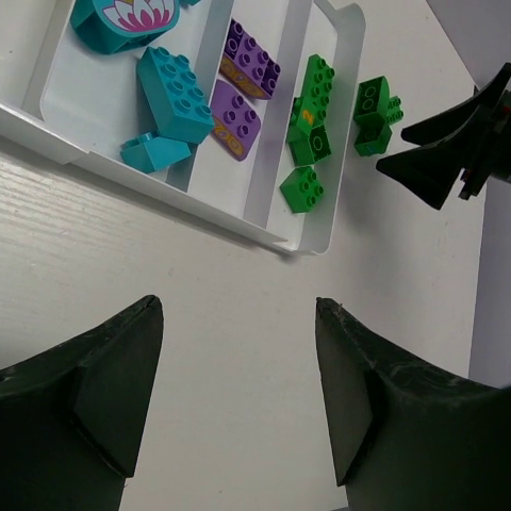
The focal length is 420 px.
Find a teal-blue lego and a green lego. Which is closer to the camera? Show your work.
Teal-blue lego: pixel (177, 100), depth: about 25.7 cm
Green lego: pixel (301, 188), depth: about 38.1 cm
Depths: 25.7 < 38.1
Answer: teal-blue lego
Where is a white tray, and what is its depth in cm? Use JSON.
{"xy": [20, 75], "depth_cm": 23.9}
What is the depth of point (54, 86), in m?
0.251
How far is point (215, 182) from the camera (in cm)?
33.8
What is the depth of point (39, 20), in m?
0.246
